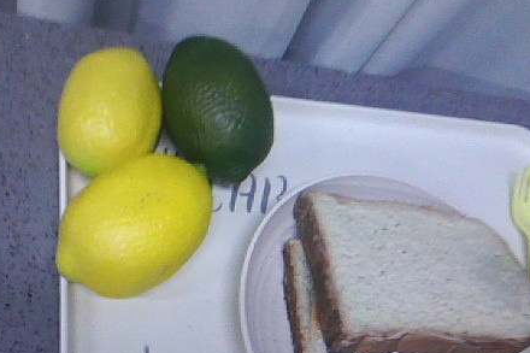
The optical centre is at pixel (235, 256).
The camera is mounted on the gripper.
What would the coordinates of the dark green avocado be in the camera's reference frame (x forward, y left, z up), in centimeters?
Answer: (32.6, 1.0, 8.1)
